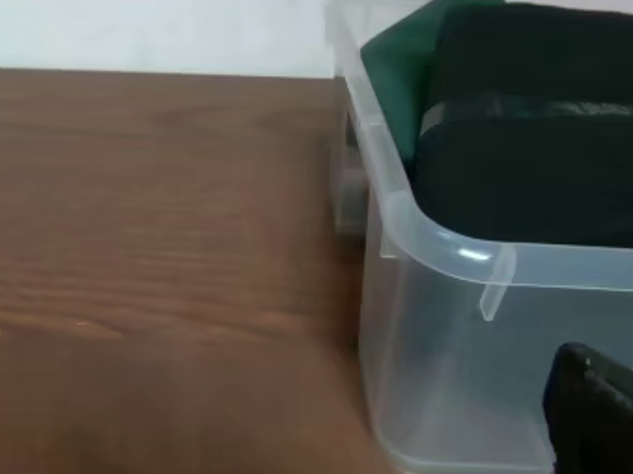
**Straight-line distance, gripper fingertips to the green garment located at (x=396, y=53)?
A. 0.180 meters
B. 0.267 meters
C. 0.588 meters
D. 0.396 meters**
B

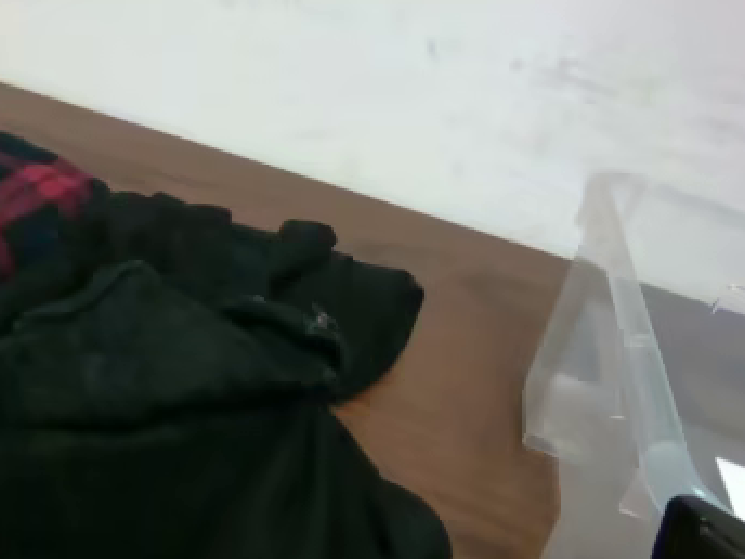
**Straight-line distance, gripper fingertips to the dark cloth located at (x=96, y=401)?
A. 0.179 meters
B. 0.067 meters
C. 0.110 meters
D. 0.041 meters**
A

